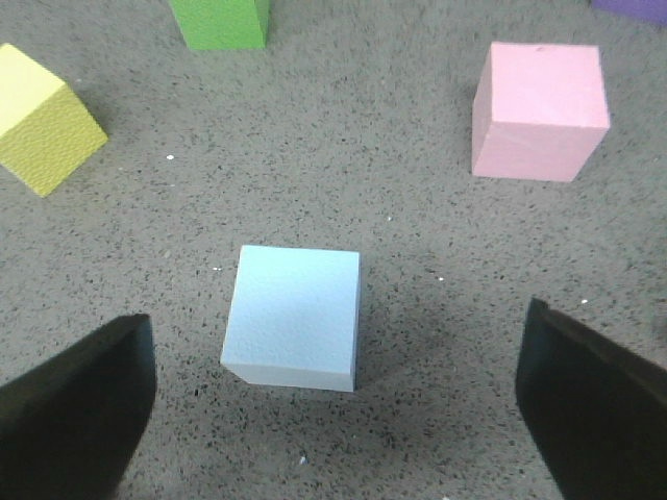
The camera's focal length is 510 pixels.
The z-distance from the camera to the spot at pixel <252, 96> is 37.6 cm.
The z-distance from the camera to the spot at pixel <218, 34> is 38.5 cm.
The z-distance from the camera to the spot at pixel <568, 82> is 29.1 cm.
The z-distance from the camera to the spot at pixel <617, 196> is 32.3 cm.
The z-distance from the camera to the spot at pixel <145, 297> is 31.3 cm.
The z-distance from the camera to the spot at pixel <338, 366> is 22.9 cm.
